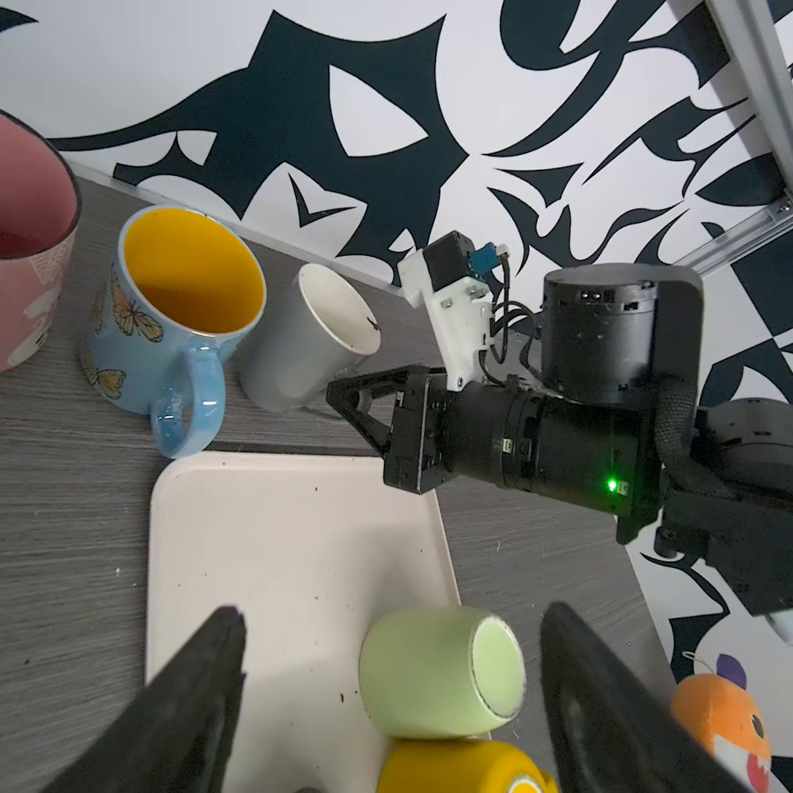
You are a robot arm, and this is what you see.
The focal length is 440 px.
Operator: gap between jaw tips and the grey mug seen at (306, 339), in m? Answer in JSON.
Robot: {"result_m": 0.238}
